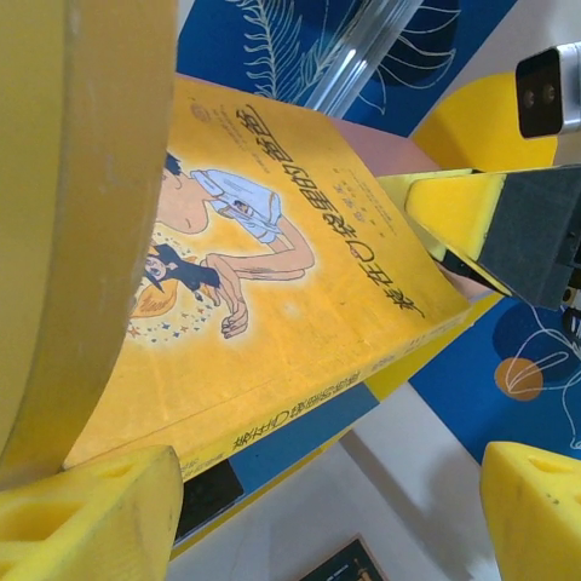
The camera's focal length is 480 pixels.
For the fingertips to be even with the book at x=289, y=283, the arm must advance 8.1 centimeters.
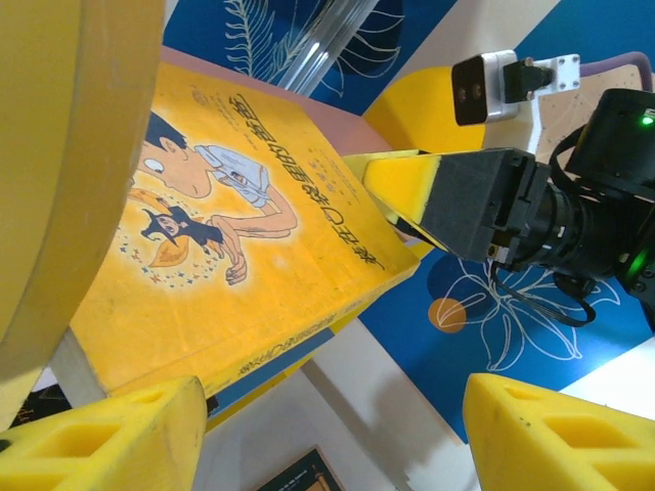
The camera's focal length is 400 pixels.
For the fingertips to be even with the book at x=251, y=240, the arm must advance 7.4 centimeters.
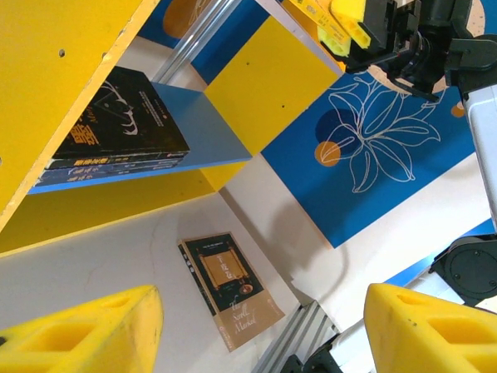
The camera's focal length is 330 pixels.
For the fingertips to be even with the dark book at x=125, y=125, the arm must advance 31.5 centimeters.
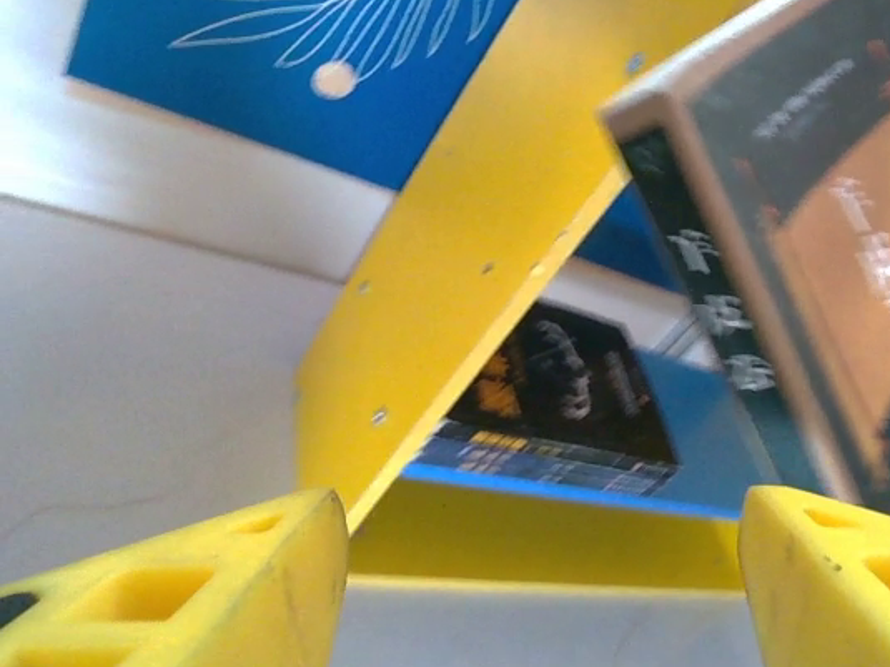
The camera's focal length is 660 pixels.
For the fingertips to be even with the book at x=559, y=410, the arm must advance 29.9 centimeters.
